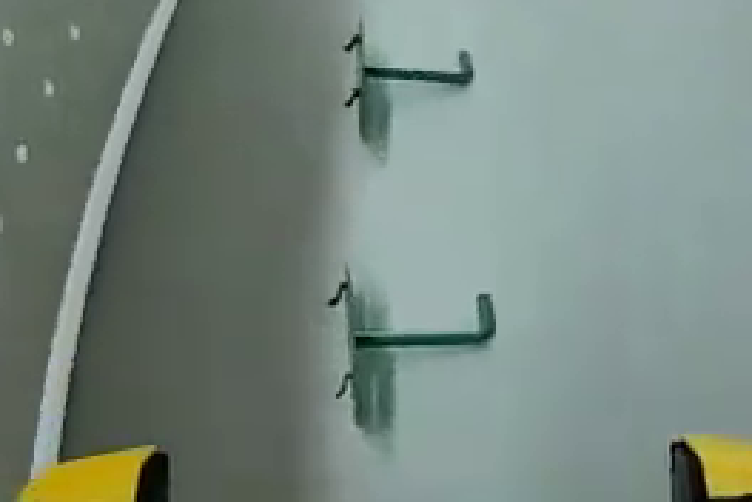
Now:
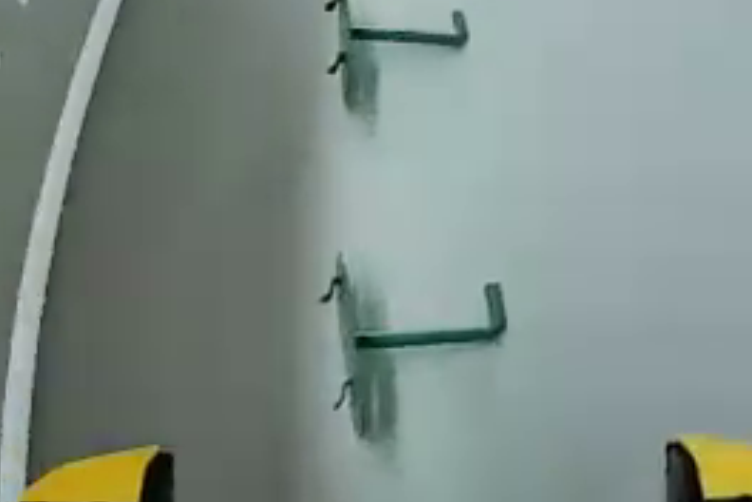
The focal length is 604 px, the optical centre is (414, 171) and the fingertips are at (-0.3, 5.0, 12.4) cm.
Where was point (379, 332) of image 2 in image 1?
[381, 332]
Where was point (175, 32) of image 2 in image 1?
[210, 68]
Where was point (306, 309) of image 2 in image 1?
[316, 314]
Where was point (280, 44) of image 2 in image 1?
[303, 76]
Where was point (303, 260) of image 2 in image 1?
[316, 271]
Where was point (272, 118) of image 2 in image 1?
[294, 145]
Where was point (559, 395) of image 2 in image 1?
[544, 395]
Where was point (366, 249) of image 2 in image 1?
[373, 261]
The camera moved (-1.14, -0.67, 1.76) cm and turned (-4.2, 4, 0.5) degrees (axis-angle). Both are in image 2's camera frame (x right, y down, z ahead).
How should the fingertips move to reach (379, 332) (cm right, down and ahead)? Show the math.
Match in image 1: (381, 332)
Lens distortion: small
Corrected for the turn = (381, 332) rotated by (4.2, -4, -0.5) degrees = (341, 287)
Disparity in y = 287 - 332 = -45 px
Pixels from centre = 287 - 171 = 116 px
Depth = (focal length * move down - pixels from centre * move ahead) / disparity = (604 * (-0.67) - 116 * 1.76) / (-45) = (-404.68 - 204.16) / (-45) = -608.84 / (-45) = 13.5 cm
Right of the camera = (x - centre x) * depth / focal length = (379 - 414) * 13.5 / 604 = -0.8 cm
Down from the camera = (y - centre y) * depth / focal length = (332 - 171) * 13.5 / 604 = 3.6 cm
Offset = (right, down, depth) - fingertips = (-0.8, 3.6, 13.5) - (-0.3, 5.0, 12.4) = (-0.5, -1.4, 1.1) cm
Is that point where the fingertips would close? maybe
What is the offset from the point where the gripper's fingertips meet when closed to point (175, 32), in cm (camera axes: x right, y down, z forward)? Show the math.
Match in image 1: (210, 68)
Lens distortion: too large to triangulate
Depth by eye ≈ 20.5 cm
Right of the camera ≈ -8.8 cm
Down from the camera ≈ -5.1 cm
Offset = (right, down, depth) - fingertips = (-8.8, -5.1, 20.5) - (-0.3, 5.0, 12.4) = (-8.5, -10.1, 8.1) cm
Is that point where the fingertips would close? no
